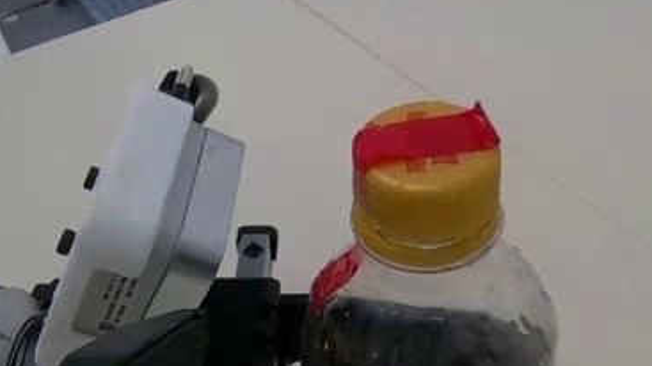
Suppose you tipped the photo onto its side so its top edge faced right. Which of the yellow cap near (425, 176) or the drink would sit nearer the left edge?
Answer: the drink
Suppose a robot must pull the yellow cap near (425, 176), not push it, so it lines up with the image centre. Which side of the yellow cap near (425, 176) should the gripper hold, right or left?
Answer: left
